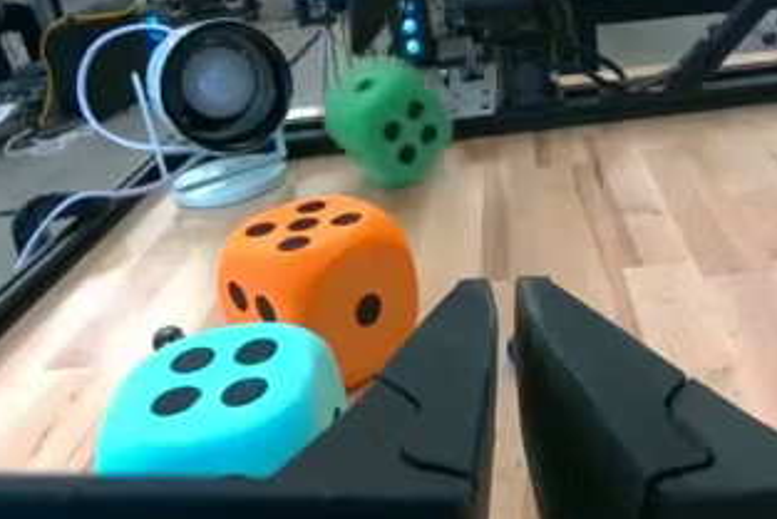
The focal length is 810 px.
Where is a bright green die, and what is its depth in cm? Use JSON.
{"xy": [388, 122], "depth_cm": 63.0}
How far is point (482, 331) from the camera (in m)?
0.086
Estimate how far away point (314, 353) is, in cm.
30.7
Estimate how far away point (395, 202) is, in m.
0.642
